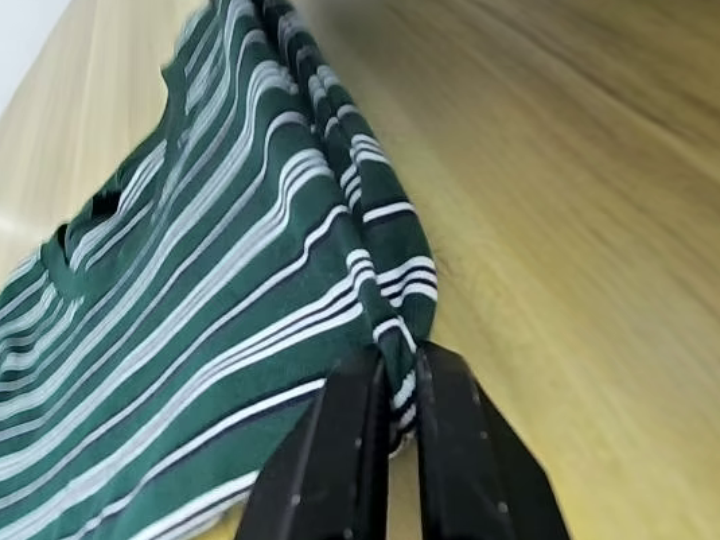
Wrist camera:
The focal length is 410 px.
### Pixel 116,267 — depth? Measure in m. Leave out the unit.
0.240

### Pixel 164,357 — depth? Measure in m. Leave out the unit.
0.157

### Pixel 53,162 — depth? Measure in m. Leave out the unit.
0.416

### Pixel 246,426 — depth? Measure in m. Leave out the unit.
0.117

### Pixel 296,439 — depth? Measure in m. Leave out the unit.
0.064

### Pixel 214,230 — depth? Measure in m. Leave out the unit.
0.174

